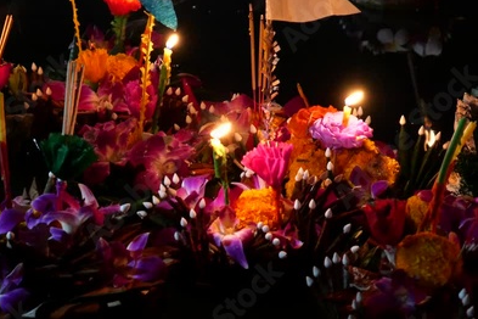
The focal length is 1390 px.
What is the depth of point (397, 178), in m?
1.345
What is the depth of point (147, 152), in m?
1.399
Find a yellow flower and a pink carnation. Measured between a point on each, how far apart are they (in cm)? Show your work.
Yellow flower: at (428, 258), depth ~ 115.8 cm
Pink carnation: at (339, 132), depth ~ 135.6 cm
Difference in the image plane ~ 11.9 cm
Depth difference = 135.6 - 115.8 = 19.8 cm
Straight-line distance = sqrt(difference in the image plane**2 + depth difference**2) = sqrt(11.9**2 + 19.8**2) = 23.1 cm
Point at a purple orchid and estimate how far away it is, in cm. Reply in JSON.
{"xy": [159, 158], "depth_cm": 139.5}
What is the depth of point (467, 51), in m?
1.992
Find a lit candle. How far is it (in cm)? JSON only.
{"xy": [3, 146], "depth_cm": 124.0}
